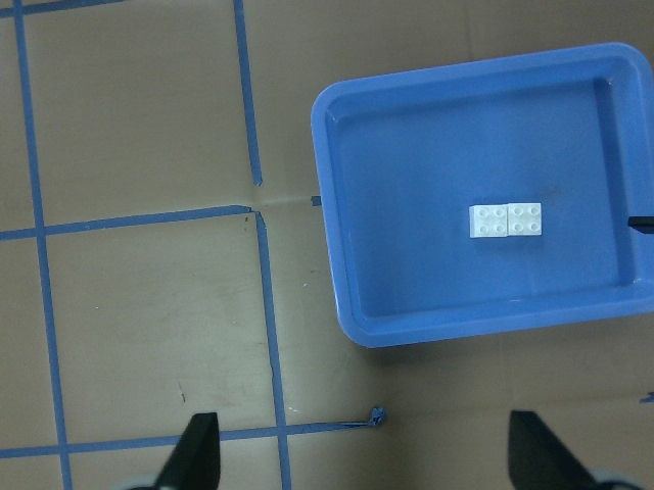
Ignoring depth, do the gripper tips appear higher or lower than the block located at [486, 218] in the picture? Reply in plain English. The gripper tips are lower in the picture.
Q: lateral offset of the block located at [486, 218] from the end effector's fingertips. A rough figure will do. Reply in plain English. In the left-right direction, the block located at [486, 218] is displaced from the claw by 0.14 meters right.
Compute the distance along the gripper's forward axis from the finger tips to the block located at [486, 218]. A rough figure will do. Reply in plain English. Along the tool axis, the block located at [486, 218] sits beyond the tool tip by 0.32 meters.
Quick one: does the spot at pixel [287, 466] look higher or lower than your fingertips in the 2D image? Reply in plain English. The spot at pixel [287, 466] is lower in the 2D image.
